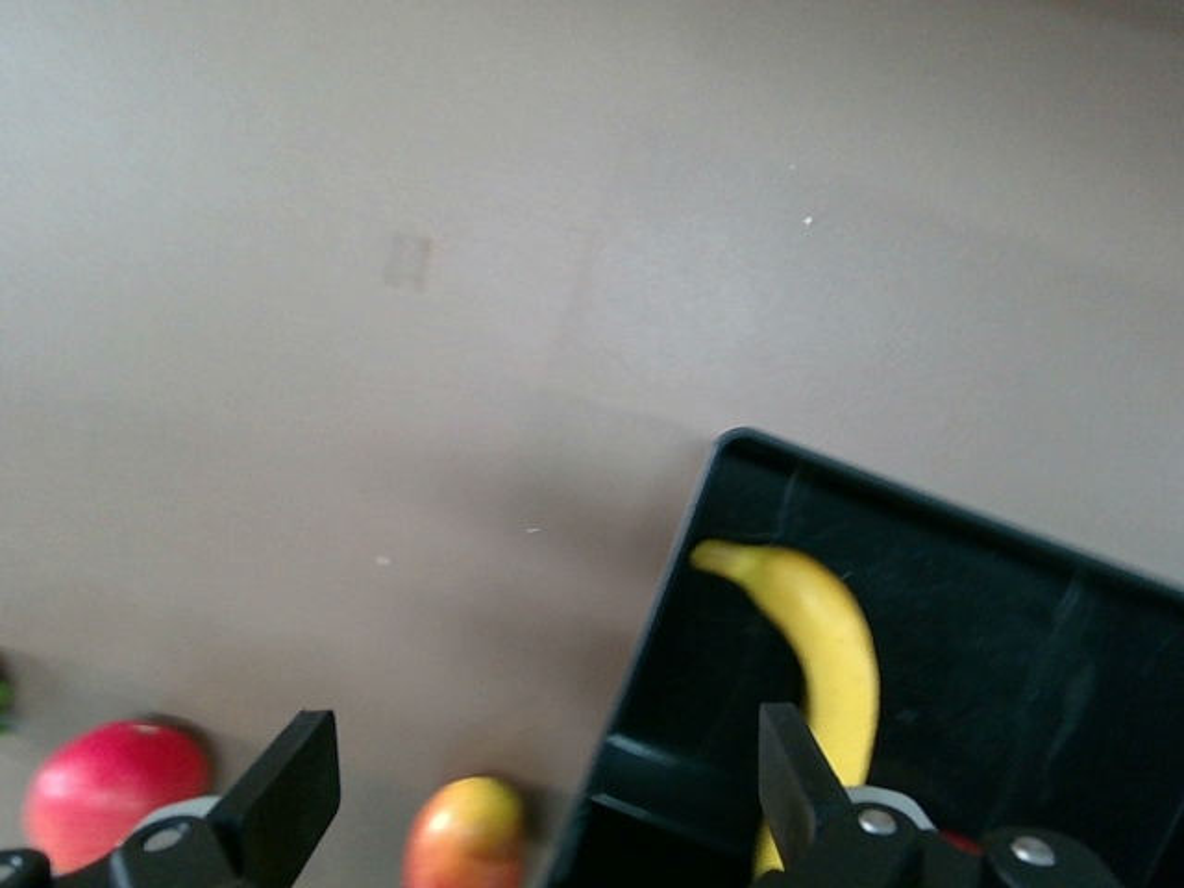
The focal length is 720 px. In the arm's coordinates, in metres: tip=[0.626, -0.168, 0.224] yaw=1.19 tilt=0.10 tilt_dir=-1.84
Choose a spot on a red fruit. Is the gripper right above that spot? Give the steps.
Red fruit: at (111, 787)
Going straight down, the gripper lands at: (620, 522)
Offset right in the image ≈ -0.265 m
Offset up in the image ≈ -0.129 m
Image right, in the arm's axes = (cos(yaw), sin(yaw)) = (cos(1.19), sin(1.19)) = (0.372, 0.928)
Image up, in the arm's axes = (-sin(yaw), cos(yaw)) = (-0.928, 0.372)
Move = offset right × image right + offset up × image up = -0.265 × (0.372, 0.928) + (-0.129) × (-0.928, 0.372) = (0.021, -0.294) m
New position = tip + move = (0.626, -0.168) + (0.021, -0.294) = (0.647, -0.462) m
Length of the move = √(0.021² + (-0.294)²) = 0.295 m
Lined up (within 0.02 m)? 0.295 ≥ 0.02, so no
